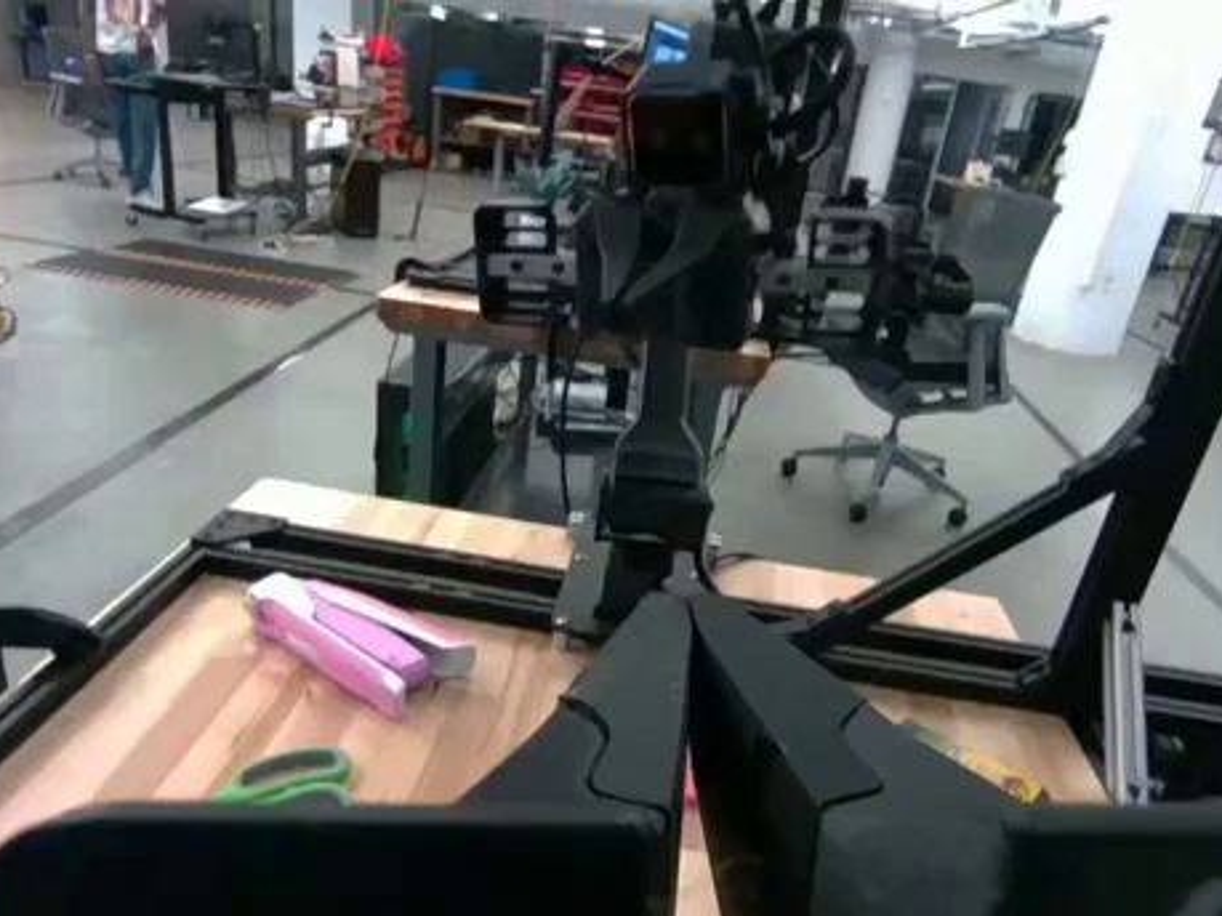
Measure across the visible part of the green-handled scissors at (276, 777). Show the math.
Actual size ≈ 7.0 cm
Opposite edges: (232, 777), (347, 777)
Size in the image = 347 - 232 = 115 px
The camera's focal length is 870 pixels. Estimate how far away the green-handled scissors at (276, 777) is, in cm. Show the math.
Depth = focal length * actual size / size in the image = 870 * 7.0 / 115 = 53.0 cm
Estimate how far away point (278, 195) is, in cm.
568.7
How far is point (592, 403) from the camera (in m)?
2.861
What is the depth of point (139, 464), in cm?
276.9
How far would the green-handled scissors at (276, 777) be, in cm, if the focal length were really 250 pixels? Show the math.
Depth = focal length * actual size / size in the image = 250 * 7.0 / 115 = 15.2 cm
